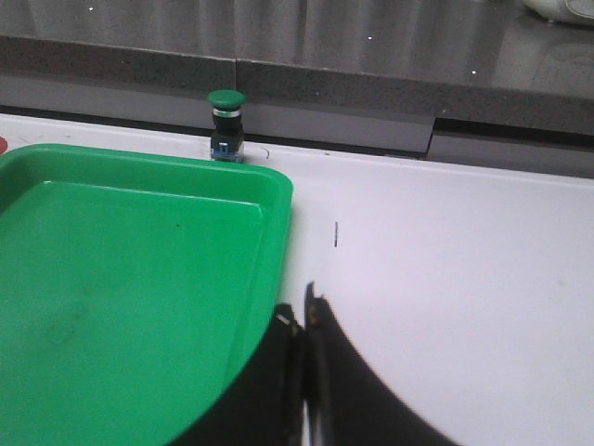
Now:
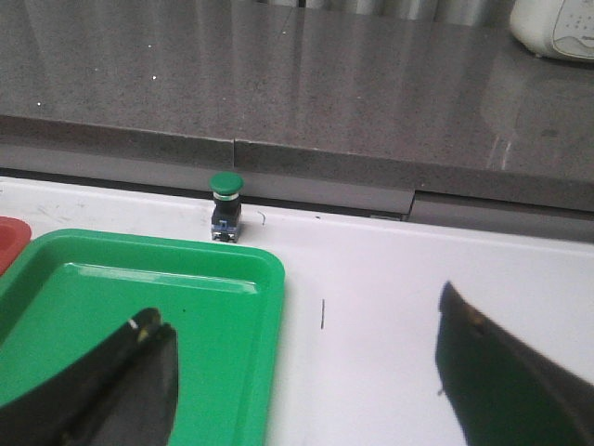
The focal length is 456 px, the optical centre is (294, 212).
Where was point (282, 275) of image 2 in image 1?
[290, 192]
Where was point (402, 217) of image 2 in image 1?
[419, 157]
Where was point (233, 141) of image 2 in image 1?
[235, 60]
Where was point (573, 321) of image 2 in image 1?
out of view
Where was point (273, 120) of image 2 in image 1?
[278, 48]
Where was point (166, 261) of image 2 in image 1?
[158, 179]
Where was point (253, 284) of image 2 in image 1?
[257, 205]
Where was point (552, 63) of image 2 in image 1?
[566, 28]
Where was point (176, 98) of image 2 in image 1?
[174, 30]
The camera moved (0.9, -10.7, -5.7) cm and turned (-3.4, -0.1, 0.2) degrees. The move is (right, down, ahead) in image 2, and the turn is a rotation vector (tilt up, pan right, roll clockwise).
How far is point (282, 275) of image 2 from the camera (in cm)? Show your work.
Match in image 1: (290, 192)
Lens distortion: small
Corrected for the turn = (290, 192) rotated by (3.4, 0.1, -0.2) degrees = (291, 165)
Disparity in y = 165 - 275 = -110 px
Pixels from centre = 165 - 212 = -47 px
Depth = (focal length × move down - pixels from centre × move ahead) / disparity = (456 × (-10.7) - (-47) × (-5.7)) / (-110) = (-4879.2 - 267.9) / (-110) = -5147.1 / (-110) = 46.8 cm
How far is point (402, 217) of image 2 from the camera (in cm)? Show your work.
Match in image 1: (419, 157)
Lens distortion: small
Corrected for the turn = (419, 157) rotated by (3.4, 0.1, -0.2) degrees = (421, 129)
Disparity in y = 129 - 217 = -88 px
Pixels from centre = 129 - 212 = -83 px
Depth = (focal length × move down - pixels from centre × move ahead) / disparity = (456 × (-10.7) - (-83) × (-5.7)) / (-88) = (-4879.2 - 473.1) / (-88) = -5352.3 / (-88) = 60.8 cm
